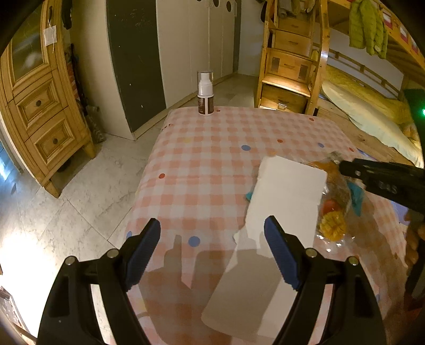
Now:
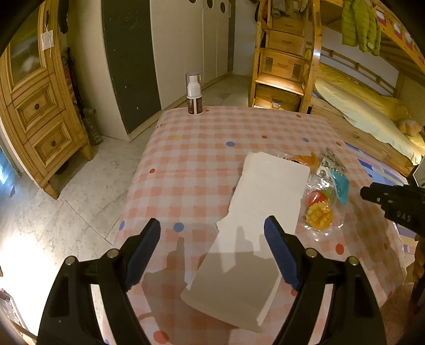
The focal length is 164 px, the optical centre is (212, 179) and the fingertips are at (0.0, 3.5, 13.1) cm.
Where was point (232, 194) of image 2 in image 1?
[248, 201]
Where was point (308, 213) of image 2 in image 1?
[322, 222]
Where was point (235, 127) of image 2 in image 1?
[249, 130]
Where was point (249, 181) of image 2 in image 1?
[267, 189]
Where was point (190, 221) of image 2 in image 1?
[202, 227]
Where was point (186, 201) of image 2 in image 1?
[199, 210]
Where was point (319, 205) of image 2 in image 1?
[333, 214]
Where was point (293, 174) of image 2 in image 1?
[311, 180]
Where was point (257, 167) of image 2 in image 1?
[274, 173]
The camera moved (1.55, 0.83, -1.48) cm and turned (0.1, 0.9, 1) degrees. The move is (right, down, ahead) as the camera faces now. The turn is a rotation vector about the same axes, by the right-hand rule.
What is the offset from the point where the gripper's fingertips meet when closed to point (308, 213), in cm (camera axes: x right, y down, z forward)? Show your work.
In image 1: (322, 222)
Lens distortion: too large to triangulate
Depth ~ 16.8 cm
Right of the camera ~ 11.5 cm
Down from the camera ~ 4.1 cm
Offset = (right, down, depth) - fingertips = (11.5, 4.1, 16.8) - (0.0, 3.5, 13.1) = (11.5, 0.6, 3.7) cm
Is that point where the fingertips would close? no
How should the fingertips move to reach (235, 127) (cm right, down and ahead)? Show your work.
In image 1: (249, 130)
Lens distortion: small
Corrected for the turn = (249, 130) rotated by (-0.1, -0.9, -1) degrees = (245, 130)
Parallax in x = 245 - 235 = 10 px
Pixels from centre = 245 - 212 = 33 px
Depth = (focal length * move right - pixels from centre * move ahead) / parallax = (164 * 1.55 - 33 * (-1.48)) / 10 = (254.2 - (-48.84)) / 10 = 303.04 / 10 = 30.3 cm
Right of the camera ~ 4.5 cm
Down from the camera ~ -10.0 cm
Offset = (right, down, depth) - fingertips = (4.5, -10.0, 30.3) - (0.0, 3.5, 13.1) = (4.5, -13.5, 17.2) cm
Is that point where the fingertips would close? no
